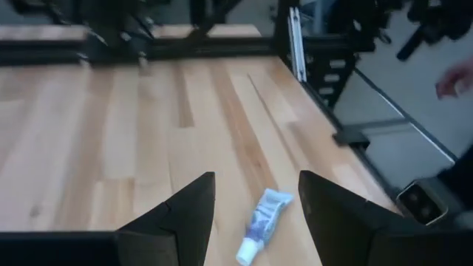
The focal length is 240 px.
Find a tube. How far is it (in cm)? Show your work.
Pixel: (263, 226)
Edge pixels: (250, 221), (273, 233)
Span in pixels = √((273 - 250)² + (233 - 221)²) = 26 px
Physical span ≈ 2.9 cm
Distance = focal length · physical span / span in pixels = 240 · 2.9 / 26 = 26.8 cm
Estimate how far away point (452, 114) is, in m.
1.975
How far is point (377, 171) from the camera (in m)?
0.348
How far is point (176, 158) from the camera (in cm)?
33.1
